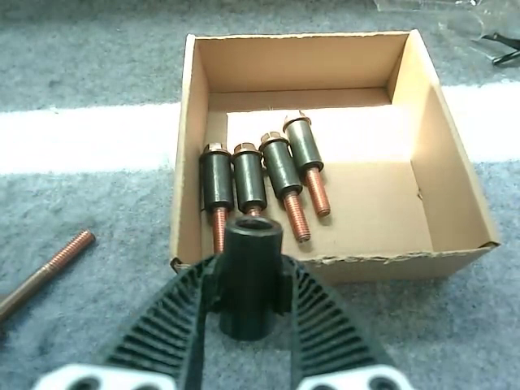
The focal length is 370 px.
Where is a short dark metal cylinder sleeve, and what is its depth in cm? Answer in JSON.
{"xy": [279, 162], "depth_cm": 23.0}
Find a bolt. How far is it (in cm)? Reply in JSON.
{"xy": [305, 156], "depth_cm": 23.3}
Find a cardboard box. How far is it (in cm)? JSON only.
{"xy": [410, 218], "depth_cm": 22.9}
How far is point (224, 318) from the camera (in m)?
0.12
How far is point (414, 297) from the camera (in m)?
0.21
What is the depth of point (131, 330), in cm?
8.9
